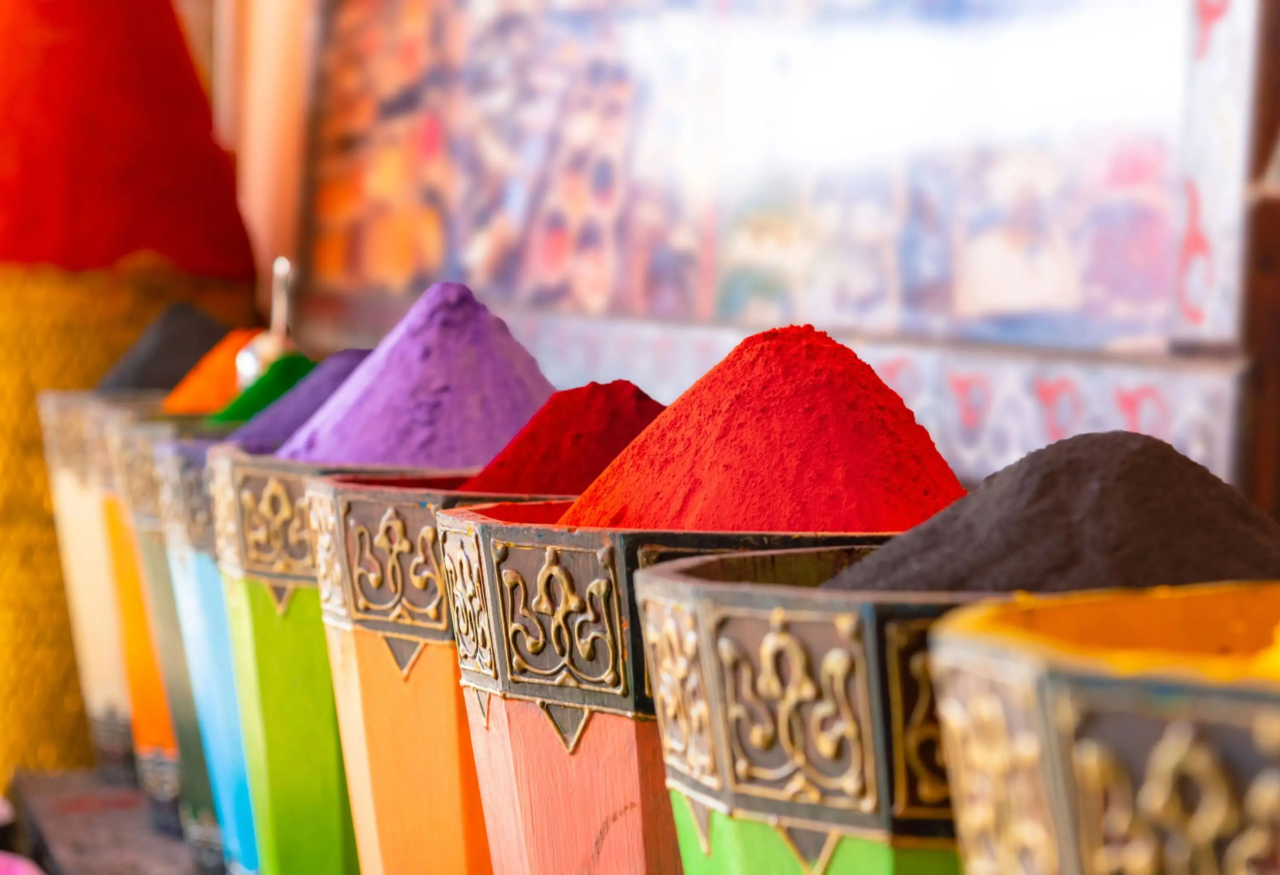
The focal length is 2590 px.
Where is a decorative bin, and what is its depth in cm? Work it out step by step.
Location: (137, 628)
Endpoints: (103, 401), (168, 832)
Size in pixels = sqrt((168 - 103)**2 + (832 - 401)**2) = 436 px
True size ~ 51.9 cm
Depth = focal length * true size / size in pixels = 2590 * 51.9 / 436 = 308.3 cm
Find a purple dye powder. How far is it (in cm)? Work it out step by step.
Location: (430, 391)
Endpoints: (282, 458), (522, 347)
Size in pixels = sqrt((522 - 282)**2 + (458 - 347)**2) = 264 px
True size ~ 23.1 cm
Depth = focal length * true size / size in pixels = 2590 * 23.1 / 264 = 226.6 cm
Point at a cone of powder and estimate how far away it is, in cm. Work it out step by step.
Location: (775, 449)
Endpoints: (567, 510), (928, 437)
Size in pixels = sqrt((928 - 567)**2 + (510 - 437)**2) = 368 px
True size ~ 25.6 cm
Depth = focal length * true size / size in pixels = 2590 * 25.6 / 368 = 180.2 cm
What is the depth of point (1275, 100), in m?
2.21
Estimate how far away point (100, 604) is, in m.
3.45
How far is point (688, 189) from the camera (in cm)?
313.6
